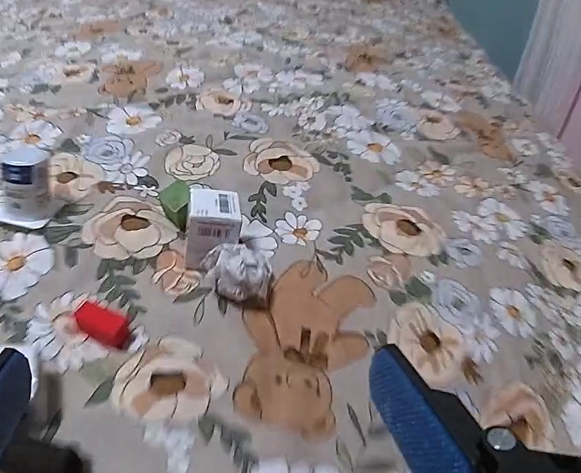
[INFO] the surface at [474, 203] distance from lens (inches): 19.8
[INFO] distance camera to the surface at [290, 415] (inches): 10.7
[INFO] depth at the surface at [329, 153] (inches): 20.6
